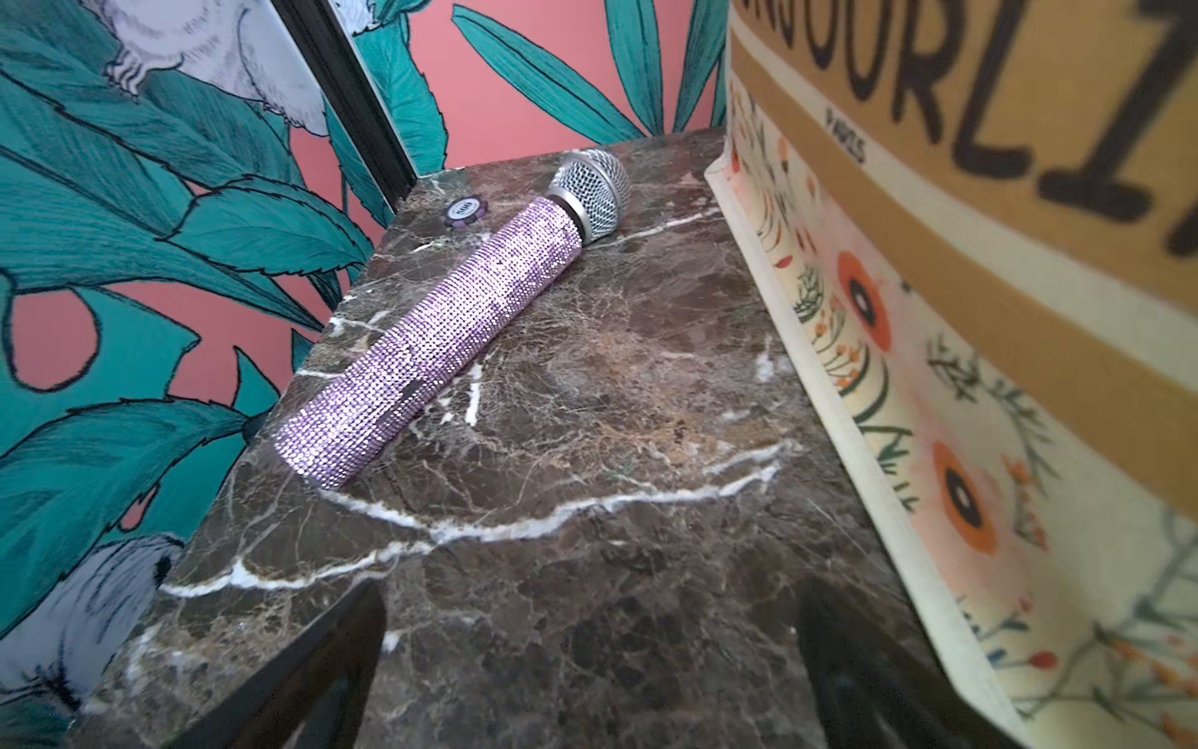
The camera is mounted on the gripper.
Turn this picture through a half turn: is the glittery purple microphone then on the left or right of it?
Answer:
right
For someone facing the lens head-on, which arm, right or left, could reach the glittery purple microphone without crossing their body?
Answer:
right
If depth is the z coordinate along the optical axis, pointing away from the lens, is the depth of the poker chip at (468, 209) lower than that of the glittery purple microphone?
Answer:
no
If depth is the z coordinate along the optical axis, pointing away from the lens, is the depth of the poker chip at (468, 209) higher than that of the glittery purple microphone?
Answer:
yes
